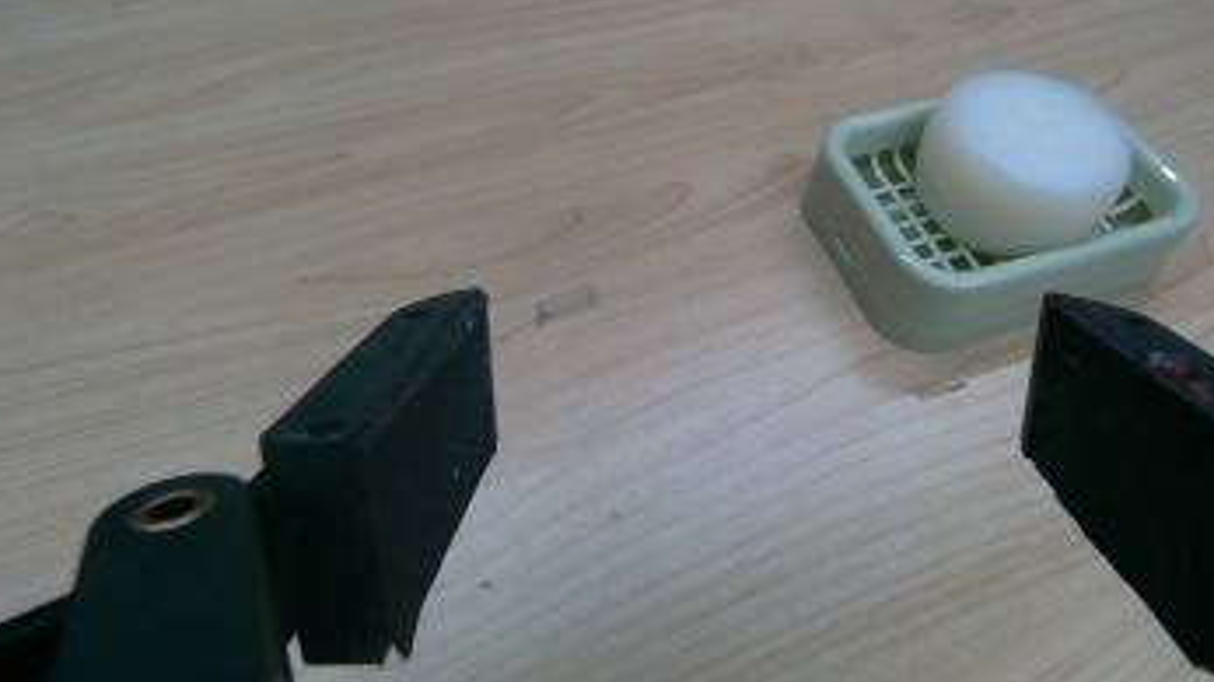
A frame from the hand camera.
narrower than 4 centimeters, the round white sponge-like puck at column 1016, row 159?
(1) No (2) Yes
Answer:
1
Give the 3D distance separating the round white sponge-like puck at column 1016, row 159 and the pale green slatted dish at column 862, row 225.
(1) 5.2 centimeters (2) 2.6 centimeters
Answer:
1
If I'm looking through this camera, how far away is the pale green slatted dish at column 862, row 225?
(1) 24.9 centimeters (2) 12.2 centimeters
Answer:
1
